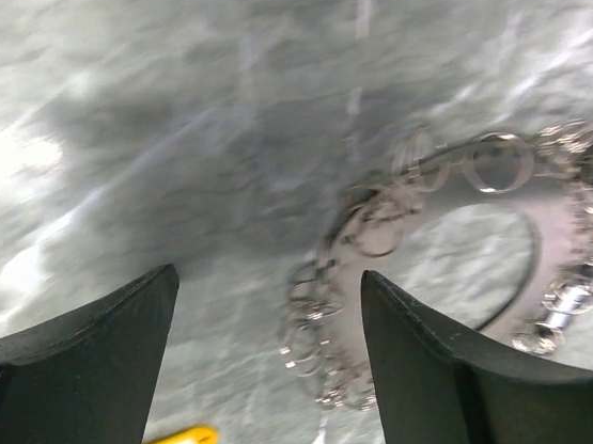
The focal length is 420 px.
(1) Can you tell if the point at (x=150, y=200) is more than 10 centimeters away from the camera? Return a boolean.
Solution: true
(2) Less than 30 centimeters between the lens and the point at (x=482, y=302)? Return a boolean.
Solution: true
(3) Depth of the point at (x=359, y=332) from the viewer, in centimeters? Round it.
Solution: about 20 centimeters
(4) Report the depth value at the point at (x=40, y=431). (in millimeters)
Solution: about 67 millimeters
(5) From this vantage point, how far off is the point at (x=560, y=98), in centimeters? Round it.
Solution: about 16 centimeters
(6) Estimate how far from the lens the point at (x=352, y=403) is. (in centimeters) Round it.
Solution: about 23 centimeters
